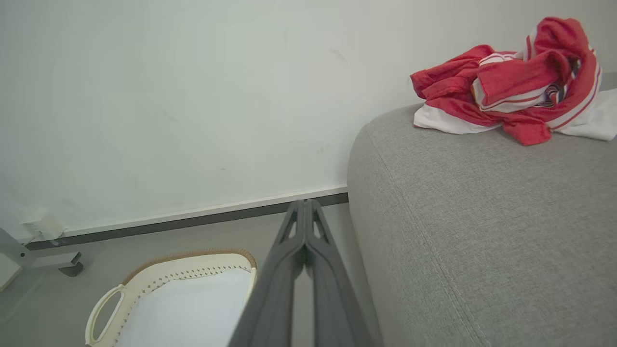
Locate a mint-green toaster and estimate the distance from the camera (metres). Not in the image.
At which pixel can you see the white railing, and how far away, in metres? No white railing in view.
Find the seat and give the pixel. (482, 232)
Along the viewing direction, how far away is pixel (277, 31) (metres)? 0.482
